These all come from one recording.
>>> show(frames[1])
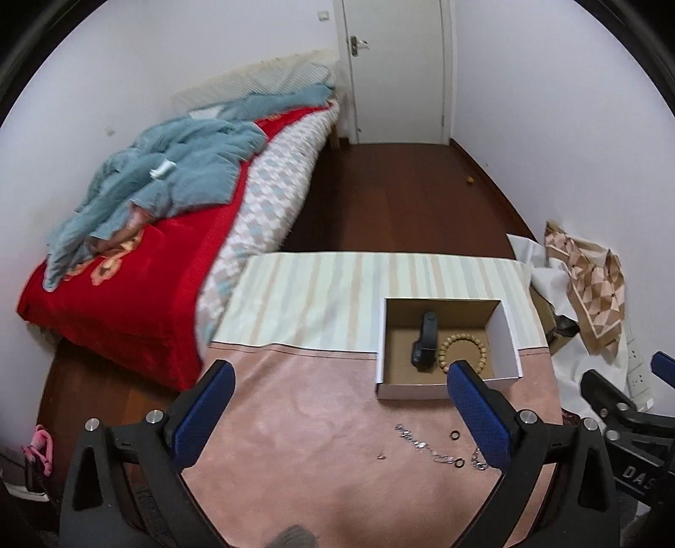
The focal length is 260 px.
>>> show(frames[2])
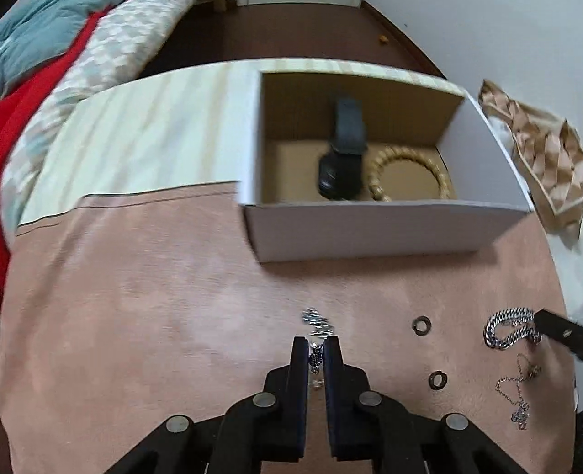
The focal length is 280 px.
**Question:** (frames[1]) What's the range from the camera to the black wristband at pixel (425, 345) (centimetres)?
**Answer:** 30.4 cm

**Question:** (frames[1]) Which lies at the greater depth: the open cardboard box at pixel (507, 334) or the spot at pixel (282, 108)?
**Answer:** the spot at pixel (282, 108)

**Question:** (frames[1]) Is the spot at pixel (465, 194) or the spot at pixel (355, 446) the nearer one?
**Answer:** the spot at pixel (355, 446)

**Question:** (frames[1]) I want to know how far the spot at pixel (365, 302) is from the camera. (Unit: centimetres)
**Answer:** 41.1 cm

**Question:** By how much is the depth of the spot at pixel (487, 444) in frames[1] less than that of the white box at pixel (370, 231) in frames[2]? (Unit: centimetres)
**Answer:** 8.0 cm

